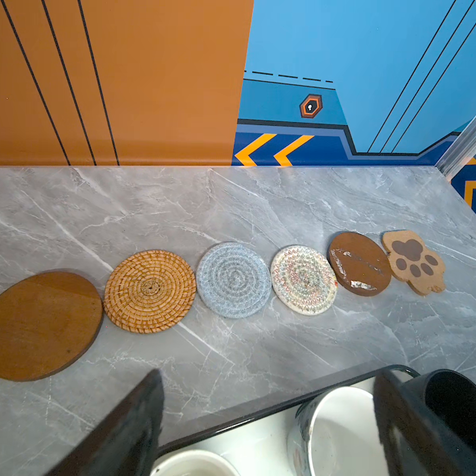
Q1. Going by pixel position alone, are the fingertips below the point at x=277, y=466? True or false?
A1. false

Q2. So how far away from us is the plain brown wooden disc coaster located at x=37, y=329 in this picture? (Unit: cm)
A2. about 28.0cm

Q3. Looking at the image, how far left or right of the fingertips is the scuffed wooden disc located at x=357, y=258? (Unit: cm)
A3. right by 14.8cm

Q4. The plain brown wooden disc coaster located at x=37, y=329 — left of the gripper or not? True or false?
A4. true

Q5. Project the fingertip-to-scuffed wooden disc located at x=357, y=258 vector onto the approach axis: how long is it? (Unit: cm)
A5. about 31.1cm

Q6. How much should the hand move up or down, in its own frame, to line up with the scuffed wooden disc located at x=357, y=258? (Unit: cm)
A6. down by 14.3cm

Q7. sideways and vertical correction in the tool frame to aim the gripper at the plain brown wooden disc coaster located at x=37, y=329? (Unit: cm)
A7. left by 24.1cm and down by 12.3cm

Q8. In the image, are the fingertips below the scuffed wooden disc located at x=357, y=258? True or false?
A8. true

